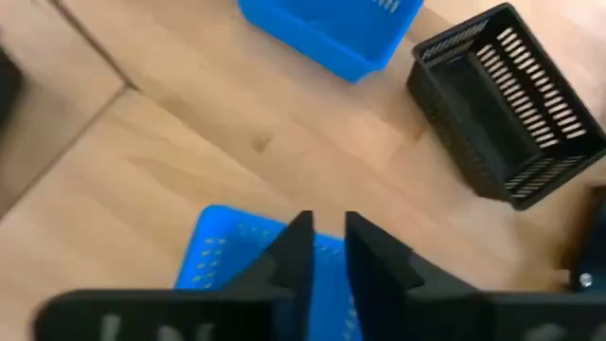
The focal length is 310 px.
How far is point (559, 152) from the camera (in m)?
0.284
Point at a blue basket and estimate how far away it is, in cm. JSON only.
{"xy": [346, 32], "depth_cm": 30.1}
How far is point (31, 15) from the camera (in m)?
0.262
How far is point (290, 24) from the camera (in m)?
0.255
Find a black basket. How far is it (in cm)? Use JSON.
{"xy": [521, 133], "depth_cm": 30.7}
